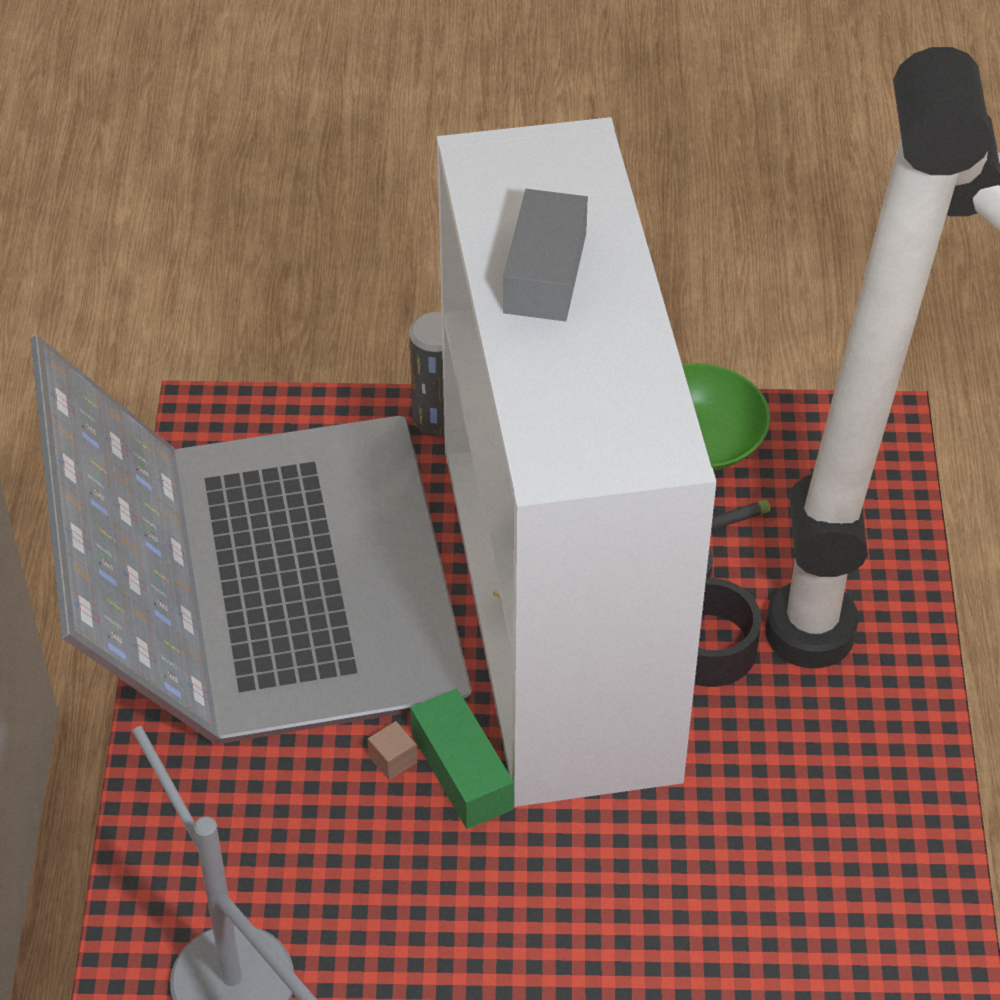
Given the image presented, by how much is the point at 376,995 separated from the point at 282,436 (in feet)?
2.058

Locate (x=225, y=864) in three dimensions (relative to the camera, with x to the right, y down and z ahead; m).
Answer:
(-0.241, 0.321, 2.110)

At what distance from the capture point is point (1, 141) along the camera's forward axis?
3631mm

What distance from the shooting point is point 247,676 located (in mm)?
2223

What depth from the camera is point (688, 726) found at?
2.094 meters

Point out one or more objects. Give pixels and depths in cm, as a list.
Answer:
- block [462, 758]: 212.8 cm

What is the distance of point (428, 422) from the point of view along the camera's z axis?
7.902ft

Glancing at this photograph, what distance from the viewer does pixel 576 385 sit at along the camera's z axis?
6.242 ft

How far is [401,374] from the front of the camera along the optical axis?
332.7 centimetres

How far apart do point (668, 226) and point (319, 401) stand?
46.43 inches

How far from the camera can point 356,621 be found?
2.265 meters

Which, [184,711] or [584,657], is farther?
[184,711]

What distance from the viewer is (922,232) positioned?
72.08 inches

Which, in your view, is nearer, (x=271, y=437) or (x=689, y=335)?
(x=271, y=437)

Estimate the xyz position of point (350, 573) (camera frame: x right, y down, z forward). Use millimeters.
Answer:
(-143, 71, 2301)

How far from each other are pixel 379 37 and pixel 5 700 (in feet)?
4.967

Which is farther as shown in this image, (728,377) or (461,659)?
(728,377)

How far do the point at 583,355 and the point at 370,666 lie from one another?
451 mm
